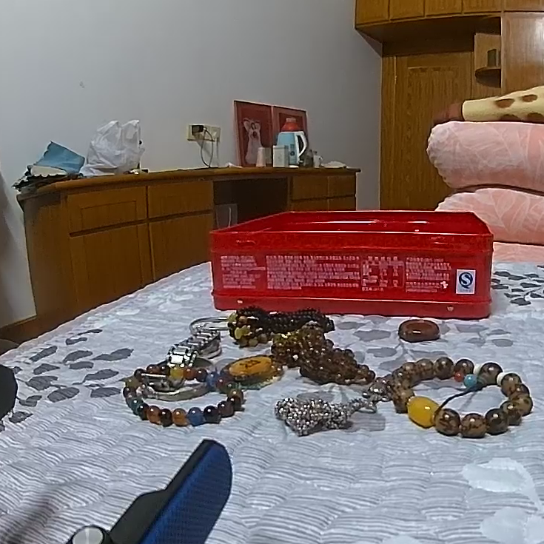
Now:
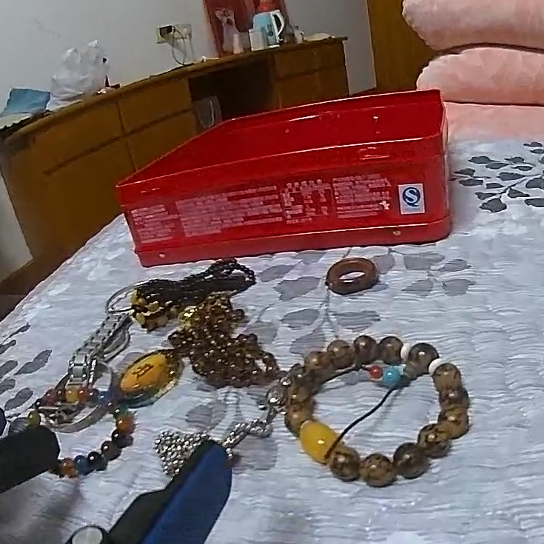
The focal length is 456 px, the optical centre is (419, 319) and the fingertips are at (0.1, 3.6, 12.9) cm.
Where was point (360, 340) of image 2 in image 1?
[442, 359]
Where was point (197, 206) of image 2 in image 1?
[284, 263]
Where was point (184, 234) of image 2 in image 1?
[267, 285]
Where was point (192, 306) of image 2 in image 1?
[284, 333]
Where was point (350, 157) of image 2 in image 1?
[421, 242]
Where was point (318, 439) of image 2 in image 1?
[425, 406]
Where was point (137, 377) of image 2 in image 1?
[245, 367]
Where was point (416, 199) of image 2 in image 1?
[469, 282]
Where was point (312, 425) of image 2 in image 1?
[418, 399]
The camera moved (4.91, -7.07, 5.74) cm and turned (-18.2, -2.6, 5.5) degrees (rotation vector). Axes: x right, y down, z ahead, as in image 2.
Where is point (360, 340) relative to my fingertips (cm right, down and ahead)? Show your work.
In image 1: (442, 359)
Lens distortion: small
Corrected for the turn = (442, 359) rotated by (18.2, 2.6, -5.5) degrees = (460, 209)
Shift in y = 209 − 340 = -131 px
Pixels from centre = 209 − 319 = -110 px
Depth = (focal length × move down − pixels from centre × move ahead) / shift = (456 × (-7.07) − (-110) × 5.74) / (-131) = (-3223.92 − (-631.4)) / (-131) = -2592.52 / (-131) = 19.8 cm
Right of the camera = (x − centre x) × depth / focal length = (360 − 419) × 19.8 / 456 = -2.6 cm
Down from the camera = (y − centre y) × depth / focal length = (340 − 319) × 19.8 / 456 = 0.9 cm
From the fingertips = (right, down, depth) − fingertips = (-2.6, 0.9, 19.8) − (0.1, 3.6, 12.9) = (-2.7, -2.7, 6.9) cm
Between the fingers? no
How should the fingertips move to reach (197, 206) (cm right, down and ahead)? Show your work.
In image 1: (284, 263)
Lens distortion: too large to triangulate
Estimated depth ≈ 28.0 cm
Right of the camera ≈ -15.3 cm
Down from the camera ≈ -7.8 cm
From the fingertips = (right, down, depth) − fingertips = (-15.3, -7.8, 28.0) − (0.1, 3.6, 12.9) = (-15.4, -11.4, 15.1) cm
Between the fingers? no
